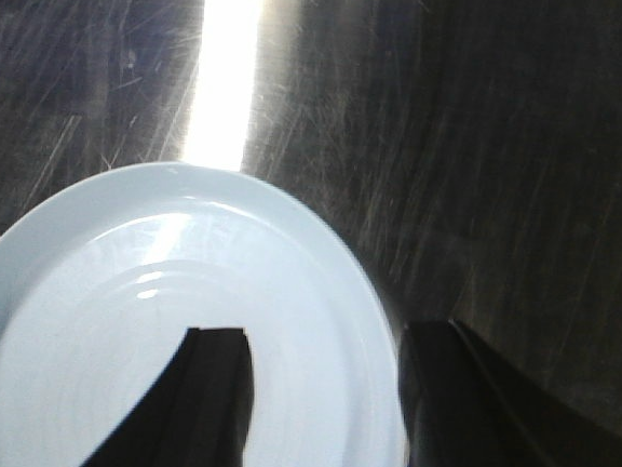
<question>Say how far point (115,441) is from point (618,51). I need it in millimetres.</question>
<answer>About 217 mm</answer>
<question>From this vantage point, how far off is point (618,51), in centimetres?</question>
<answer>About 20.4 cm</answer>
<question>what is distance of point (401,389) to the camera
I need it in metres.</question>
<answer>About 0.108 m</answer>
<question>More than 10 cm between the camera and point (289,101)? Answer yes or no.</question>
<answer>Yes</answer>
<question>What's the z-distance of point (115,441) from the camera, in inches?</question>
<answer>About 3.1 in</answer>
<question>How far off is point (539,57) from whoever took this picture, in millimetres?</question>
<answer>About 211 mm</answer>
